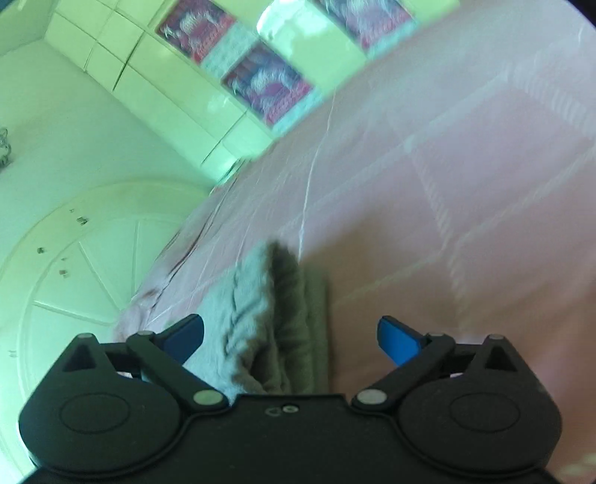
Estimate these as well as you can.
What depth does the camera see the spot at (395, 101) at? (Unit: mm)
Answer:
Its depth is about 401 mm.
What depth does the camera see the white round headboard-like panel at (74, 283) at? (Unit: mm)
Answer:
Its depth is about 955 mm.
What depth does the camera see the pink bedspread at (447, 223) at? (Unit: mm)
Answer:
Its depth is about 185 mm.
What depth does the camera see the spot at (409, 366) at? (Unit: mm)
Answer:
Its depth is about 72 mm.
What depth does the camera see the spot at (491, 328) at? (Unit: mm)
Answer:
Its depth is about 115 mm.
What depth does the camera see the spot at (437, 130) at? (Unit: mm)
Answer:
Its depth is about 259 mm.
